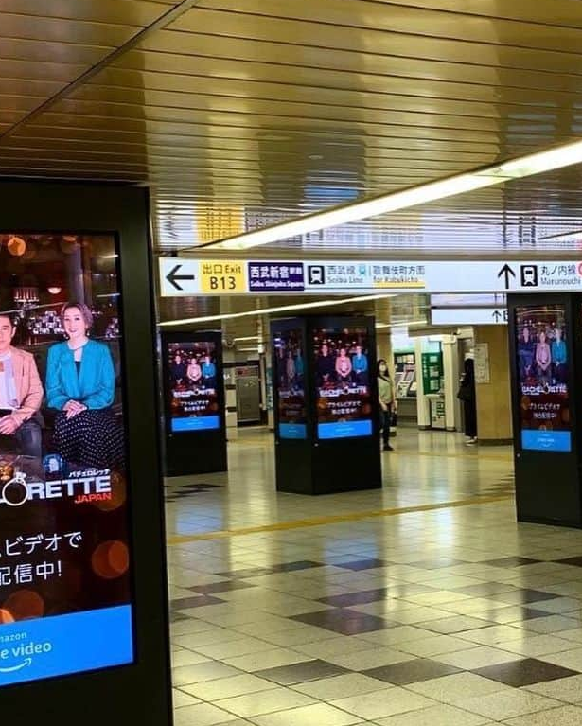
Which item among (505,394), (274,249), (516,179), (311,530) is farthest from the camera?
(505,394)

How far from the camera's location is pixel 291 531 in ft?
43.5

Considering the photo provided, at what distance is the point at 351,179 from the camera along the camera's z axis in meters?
6.68

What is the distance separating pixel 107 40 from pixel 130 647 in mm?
2141

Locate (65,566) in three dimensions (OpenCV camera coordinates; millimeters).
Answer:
(-802, 725, 4276)

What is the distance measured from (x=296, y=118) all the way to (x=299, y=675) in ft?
11.0

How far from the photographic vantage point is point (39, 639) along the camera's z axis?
4.20 metres

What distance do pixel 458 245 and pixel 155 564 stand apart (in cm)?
705

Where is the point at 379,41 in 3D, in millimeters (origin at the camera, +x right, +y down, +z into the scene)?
(288, -1049, 3907)

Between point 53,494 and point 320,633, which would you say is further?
point 320,633

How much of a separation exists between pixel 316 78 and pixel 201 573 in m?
7.06

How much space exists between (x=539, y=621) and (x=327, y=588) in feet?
7.17

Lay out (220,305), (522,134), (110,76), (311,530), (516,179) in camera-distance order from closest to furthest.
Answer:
(110,76) → (522,134) → (516,179) → (311,530) → (220,305)

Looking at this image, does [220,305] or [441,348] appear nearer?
[220,305]

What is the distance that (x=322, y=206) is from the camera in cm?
780

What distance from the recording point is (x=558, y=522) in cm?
1237

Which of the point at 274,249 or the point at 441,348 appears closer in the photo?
the point at 274,249

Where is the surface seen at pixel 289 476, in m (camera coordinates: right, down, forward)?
(-0.03, 1.66, 17.46)

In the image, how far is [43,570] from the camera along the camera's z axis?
4224 millimetres

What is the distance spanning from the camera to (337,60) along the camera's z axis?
4118 millimetres

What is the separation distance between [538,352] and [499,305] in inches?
277

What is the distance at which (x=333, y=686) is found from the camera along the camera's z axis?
21.6ft

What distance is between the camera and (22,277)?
425cm
